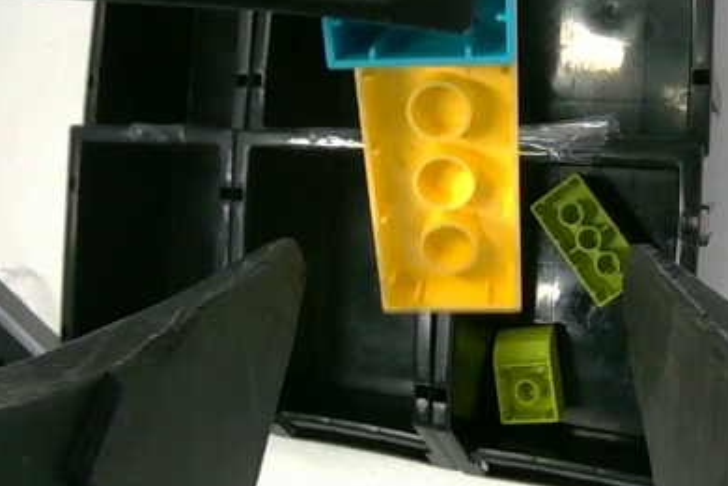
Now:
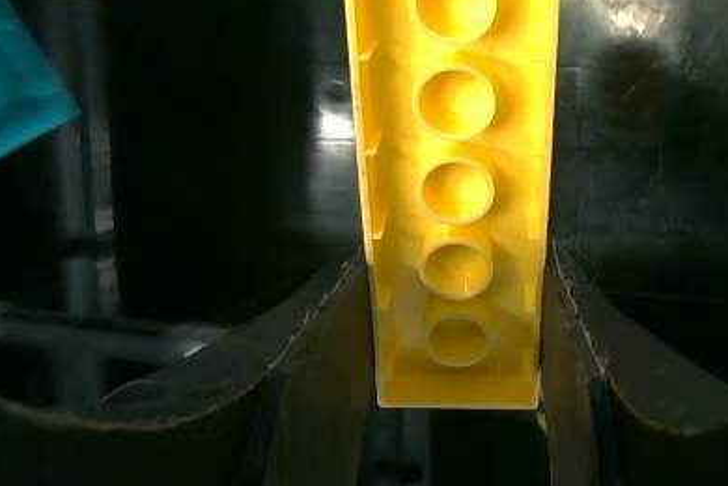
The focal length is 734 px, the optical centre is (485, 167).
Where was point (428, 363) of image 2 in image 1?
moved
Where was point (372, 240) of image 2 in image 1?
moved
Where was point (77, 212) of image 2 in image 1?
[247, 57]
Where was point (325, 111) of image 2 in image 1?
hidden
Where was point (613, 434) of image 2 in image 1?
on the gripper
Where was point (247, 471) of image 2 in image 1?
on the gripper
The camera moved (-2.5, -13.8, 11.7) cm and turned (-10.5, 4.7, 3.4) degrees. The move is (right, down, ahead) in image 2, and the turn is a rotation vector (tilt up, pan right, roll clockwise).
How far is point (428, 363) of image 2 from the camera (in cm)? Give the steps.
Match in image 1: it moved, so can't triangulate
Depth by eye ≈ 13.2 cm
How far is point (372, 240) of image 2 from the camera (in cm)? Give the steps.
Match in image 1: it moved, so can't triangulate
Depth by eye ≈ 11.9 cm
